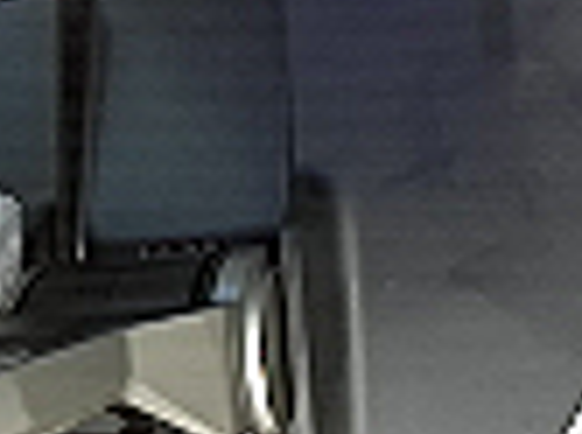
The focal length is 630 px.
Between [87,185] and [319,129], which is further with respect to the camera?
[87,185]

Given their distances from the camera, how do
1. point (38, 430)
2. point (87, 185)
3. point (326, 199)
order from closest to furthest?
point (38, 430) → point (326, 199) → point (87, 185)

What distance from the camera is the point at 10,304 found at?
1.235 ft

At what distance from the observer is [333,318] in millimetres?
396

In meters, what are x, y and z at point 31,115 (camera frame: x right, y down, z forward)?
(-0.206, -0.081, 0.497)

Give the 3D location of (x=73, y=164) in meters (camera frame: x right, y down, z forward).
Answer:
(-0.172, -0.042, 0.497)

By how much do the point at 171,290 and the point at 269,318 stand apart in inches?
2.34

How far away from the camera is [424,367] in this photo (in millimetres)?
386

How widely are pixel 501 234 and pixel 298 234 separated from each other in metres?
0.121

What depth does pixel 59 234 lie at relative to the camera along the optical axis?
0.488 meters

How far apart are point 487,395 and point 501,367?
1.9 centimetres

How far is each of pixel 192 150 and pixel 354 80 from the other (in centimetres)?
13.3

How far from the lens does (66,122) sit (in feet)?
1.629

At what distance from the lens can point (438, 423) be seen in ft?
1.252

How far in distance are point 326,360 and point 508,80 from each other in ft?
0.662

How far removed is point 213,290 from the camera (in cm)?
34.9

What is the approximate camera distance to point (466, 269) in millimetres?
388

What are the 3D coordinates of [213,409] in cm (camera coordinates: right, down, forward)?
(-4.0, 10.0, 32.1)

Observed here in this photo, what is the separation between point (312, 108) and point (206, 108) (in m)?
0.093

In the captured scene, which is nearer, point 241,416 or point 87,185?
point 241,416

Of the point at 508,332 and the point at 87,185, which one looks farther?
the point at 87,185

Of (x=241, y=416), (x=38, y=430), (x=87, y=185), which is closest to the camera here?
(x=38, y=430)

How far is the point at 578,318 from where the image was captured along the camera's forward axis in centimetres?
37.2
